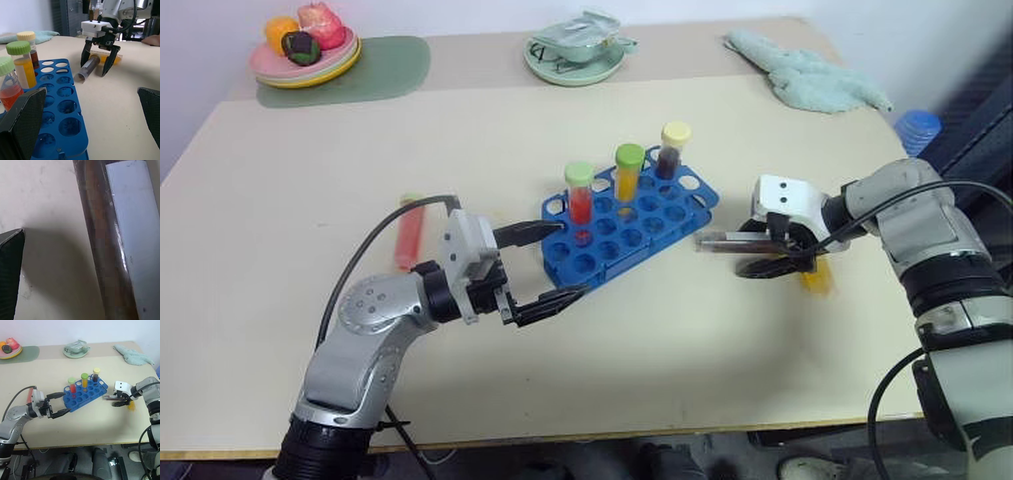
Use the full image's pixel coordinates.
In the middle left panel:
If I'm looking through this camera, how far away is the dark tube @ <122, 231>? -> ~7.9cm
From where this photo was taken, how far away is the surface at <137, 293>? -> ~7.9cm
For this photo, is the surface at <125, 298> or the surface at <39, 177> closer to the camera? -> The surface at <125, 298>
